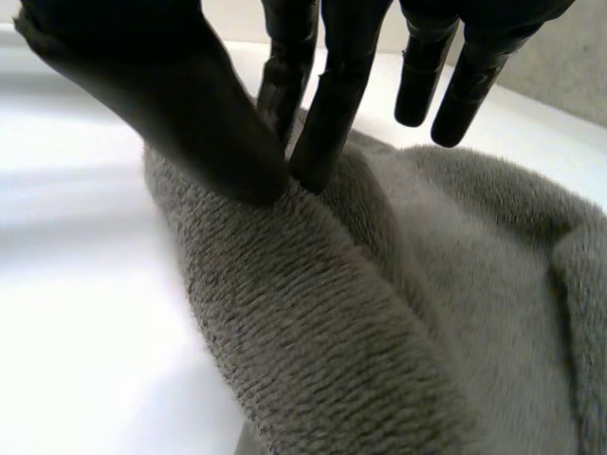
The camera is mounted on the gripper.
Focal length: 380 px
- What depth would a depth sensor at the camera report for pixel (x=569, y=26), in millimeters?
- Estimated at 641 millimeters.
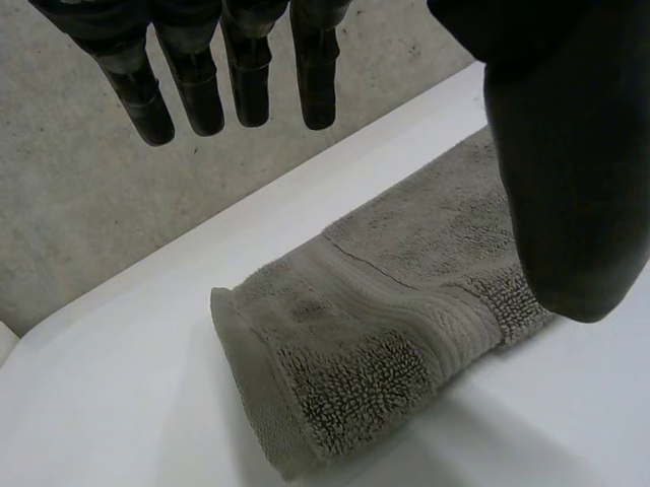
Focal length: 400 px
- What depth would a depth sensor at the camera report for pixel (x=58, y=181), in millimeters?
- Estimated at 553 millimeters.
